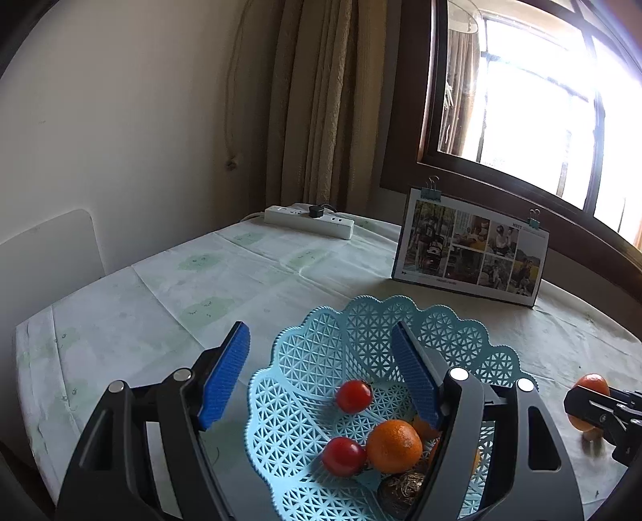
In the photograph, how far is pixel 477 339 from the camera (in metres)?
0.19

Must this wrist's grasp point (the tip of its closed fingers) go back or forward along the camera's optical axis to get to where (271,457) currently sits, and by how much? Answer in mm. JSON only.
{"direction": "back", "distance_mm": 28}

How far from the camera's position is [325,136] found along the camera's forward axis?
0.67 metres

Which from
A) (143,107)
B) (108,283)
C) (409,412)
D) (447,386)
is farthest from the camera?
(143,107)

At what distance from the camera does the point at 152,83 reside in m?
0.39

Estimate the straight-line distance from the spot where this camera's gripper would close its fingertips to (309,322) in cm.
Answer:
5.4

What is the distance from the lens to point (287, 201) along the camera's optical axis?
0.84 m

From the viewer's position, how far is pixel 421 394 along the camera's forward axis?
0.07m

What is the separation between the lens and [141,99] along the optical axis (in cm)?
39.1

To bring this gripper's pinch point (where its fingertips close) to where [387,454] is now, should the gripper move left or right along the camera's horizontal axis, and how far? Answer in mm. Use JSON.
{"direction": "right", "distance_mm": 40}

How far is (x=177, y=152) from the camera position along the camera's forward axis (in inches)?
21.85

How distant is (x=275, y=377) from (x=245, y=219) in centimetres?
46.0

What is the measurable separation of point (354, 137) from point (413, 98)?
0.850ft

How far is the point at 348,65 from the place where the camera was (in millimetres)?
575

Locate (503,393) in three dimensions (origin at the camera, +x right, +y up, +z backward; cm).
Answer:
(6.8, -4.8, -6.2)

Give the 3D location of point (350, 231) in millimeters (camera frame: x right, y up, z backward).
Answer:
(61, 61, -476)

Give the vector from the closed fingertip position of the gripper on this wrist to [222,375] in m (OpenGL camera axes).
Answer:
(-0.036, -0.008, 0.049)

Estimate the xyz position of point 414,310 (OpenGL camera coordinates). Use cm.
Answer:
(8.9, -4.4, -21.6)

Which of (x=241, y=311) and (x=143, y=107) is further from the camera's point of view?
(x=143, y=107)

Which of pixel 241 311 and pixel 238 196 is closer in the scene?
pixel 241 311

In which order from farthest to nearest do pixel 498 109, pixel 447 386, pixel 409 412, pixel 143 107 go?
1. pixel 498 109
2. pixel 143 107
3. pixel 409 412
4. pixel 447 386

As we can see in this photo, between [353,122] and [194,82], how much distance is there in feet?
1.63

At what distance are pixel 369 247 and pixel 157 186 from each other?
570 millimetres

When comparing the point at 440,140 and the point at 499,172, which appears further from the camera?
the point at 440,140

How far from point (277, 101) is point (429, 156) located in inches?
22.50

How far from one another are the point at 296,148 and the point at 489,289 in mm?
689

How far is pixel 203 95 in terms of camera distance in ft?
1.75
